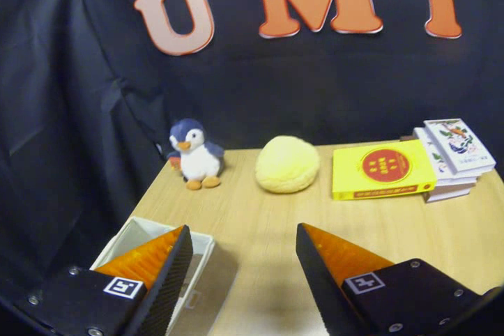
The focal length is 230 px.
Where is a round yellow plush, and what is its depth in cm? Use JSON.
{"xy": [287, 163], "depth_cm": 53.8}
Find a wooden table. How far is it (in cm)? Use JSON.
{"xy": [417, 232], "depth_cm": 34.9}
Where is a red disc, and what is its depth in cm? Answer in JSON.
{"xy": [381, 170], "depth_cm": 48.3}
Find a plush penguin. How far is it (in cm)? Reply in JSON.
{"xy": [196, 154], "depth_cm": 64.4}
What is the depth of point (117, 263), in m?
0.090
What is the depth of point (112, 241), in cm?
32.9
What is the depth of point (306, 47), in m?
0.600
